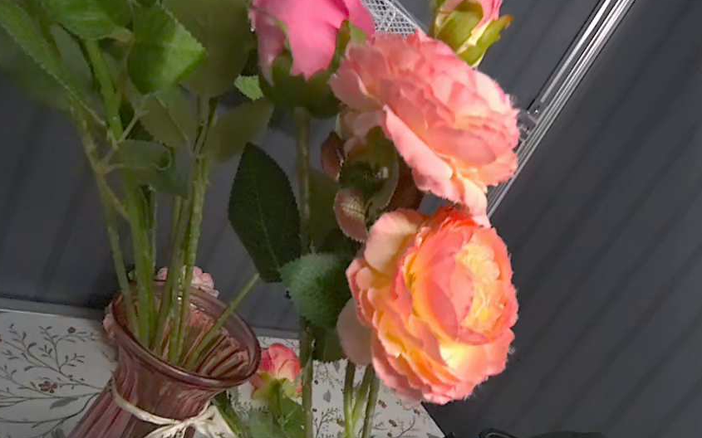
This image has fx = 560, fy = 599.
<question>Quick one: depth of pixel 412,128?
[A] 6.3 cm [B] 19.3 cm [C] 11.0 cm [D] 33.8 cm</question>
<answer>[B]</answer>
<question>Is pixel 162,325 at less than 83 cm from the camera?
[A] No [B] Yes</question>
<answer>[B]</answer>
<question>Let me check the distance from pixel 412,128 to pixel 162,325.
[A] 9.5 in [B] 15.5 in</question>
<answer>[A]</answer>
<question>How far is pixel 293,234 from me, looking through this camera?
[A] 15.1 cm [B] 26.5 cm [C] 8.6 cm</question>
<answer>[B]</answer>
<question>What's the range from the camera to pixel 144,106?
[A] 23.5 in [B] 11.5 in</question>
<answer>[B]</answer>
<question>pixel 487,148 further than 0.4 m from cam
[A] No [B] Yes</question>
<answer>[A]</answer>
